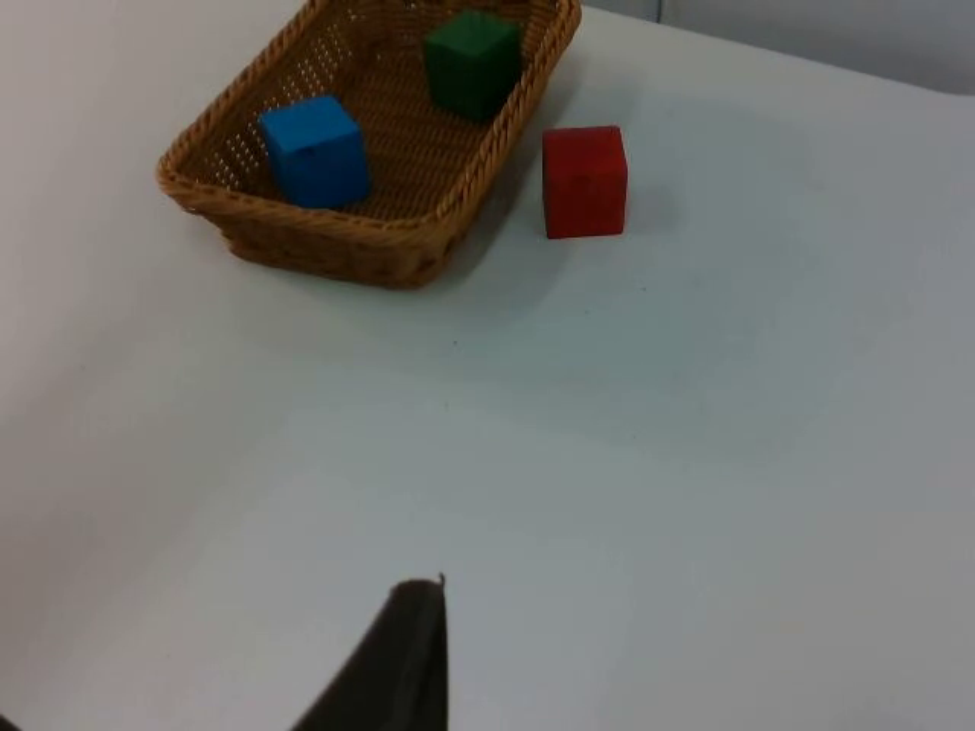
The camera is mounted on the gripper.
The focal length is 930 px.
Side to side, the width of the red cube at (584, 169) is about 4.9 centimetres.
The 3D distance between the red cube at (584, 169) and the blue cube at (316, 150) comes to 16.4 centimetres.
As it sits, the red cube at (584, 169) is 5.0 centimetres tall.
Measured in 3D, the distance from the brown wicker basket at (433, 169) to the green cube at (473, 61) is 7.6 centimetres.
